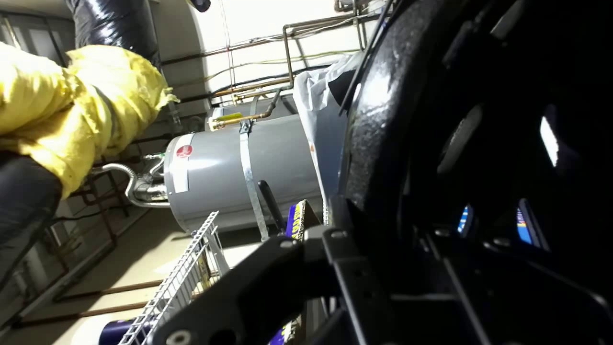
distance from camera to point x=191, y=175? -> About 1718 mm.
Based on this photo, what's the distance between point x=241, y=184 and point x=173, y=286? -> About 752 mm.
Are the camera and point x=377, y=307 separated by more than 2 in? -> Yes.
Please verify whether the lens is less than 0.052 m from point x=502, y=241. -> No.
